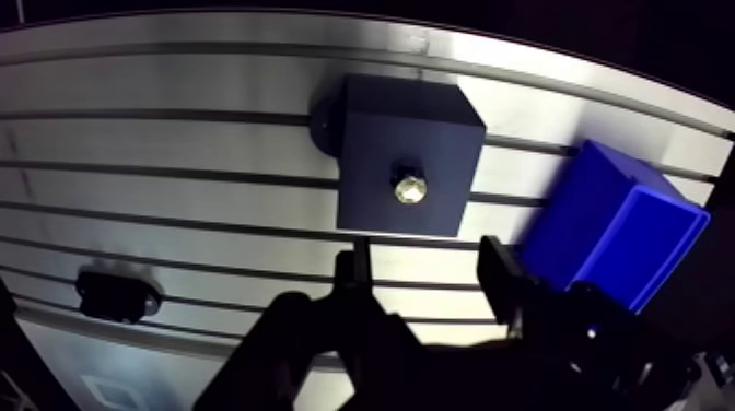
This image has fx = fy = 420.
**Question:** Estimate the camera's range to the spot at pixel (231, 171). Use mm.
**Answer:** The depth is 305 millimetres.

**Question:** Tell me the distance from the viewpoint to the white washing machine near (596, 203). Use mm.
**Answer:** I can't find the white washing machine in this picture.

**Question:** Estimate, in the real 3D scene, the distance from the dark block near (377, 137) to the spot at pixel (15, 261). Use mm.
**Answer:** 447 millimetres or so.

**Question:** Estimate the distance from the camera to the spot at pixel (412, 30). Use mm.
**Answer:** That's 245 millimetres.

